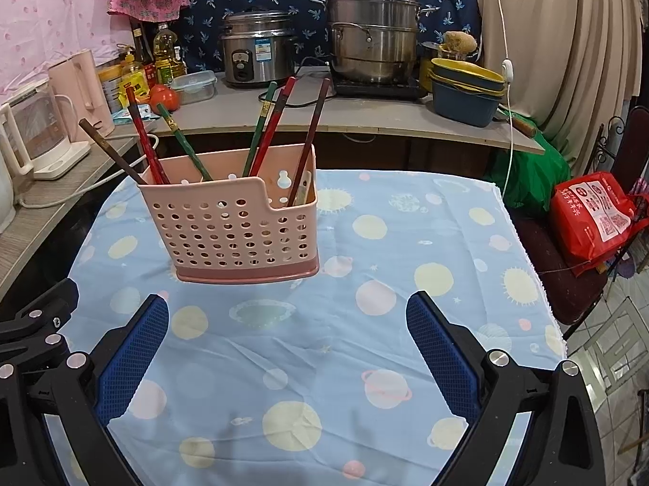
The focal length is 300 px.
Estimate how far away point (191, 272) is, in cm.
35.3
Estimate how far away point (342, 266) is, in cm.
35.9
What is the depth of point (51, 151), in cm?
49.6
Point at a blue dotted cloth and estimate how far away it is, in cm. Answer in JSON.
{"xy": [295, 397], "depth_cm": 23.9}
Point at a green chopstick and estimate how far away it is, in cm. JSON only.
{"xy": [274, 87], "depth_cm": 28.3}
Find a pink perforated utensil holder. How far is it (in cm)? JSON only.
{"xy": [229, 229], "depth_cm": 30.2}
